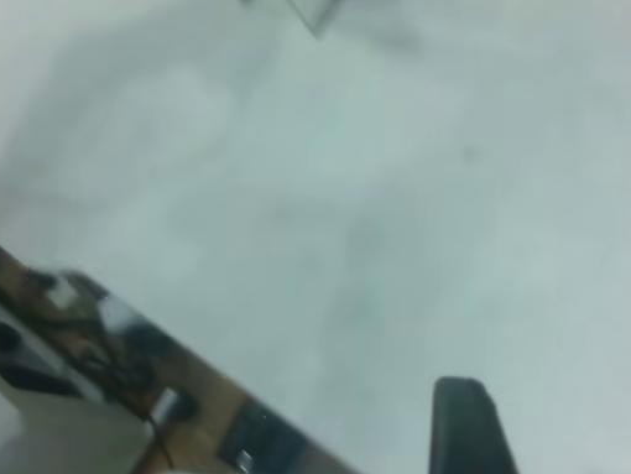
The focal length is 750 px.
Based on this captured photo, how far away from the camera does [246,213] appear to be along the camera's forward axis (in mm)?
615

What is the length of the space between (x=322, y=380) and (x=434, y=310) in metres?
0.097

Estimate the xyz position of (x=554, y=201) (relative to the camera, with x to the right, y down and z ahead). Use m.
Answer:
(0.166, -0.025, 0.529)

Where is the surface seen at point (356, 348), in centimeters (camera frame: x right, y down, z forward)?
(3.0, 8.1, 54.7)

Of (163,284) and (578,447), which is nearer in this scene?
(578,447)

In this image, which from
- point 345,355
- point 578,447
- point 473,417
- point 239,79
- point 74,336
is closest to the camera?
point 473,417

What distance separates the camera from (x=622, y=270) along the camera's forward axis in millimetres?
499

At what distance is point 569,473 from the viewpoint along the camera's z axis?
18.65 inches

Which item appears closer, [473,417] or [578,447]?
[473,417]

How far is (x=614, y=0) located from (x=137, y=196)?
1.344 feet

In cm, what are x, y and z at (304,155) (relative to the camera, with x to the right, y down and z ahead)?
(-0.9, -6.7, 61.2)

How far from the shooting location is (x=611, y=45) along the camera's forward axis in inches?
21.58

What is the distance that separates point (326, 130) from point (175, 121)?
14.7cm

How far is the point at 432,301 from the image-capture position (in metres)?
0.538

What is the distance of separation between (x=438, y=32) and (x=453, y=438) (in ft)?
1.775

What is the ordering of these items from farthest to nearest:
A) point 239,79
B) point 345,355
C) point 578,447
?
point 239,79 → point 345,355 → point 578,447

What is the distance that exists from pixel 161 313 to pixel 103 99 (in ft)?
0.744

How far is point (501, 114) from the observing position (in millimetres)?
562

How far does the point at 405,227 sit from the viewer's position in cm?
56.2

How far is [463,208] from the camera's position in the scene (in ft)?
1.806

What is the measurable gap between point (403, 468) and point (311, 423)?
0.242ft

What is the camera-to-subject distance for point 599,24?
1.826ft

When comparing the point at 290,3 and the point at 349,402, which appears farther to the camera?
the point at 290,3
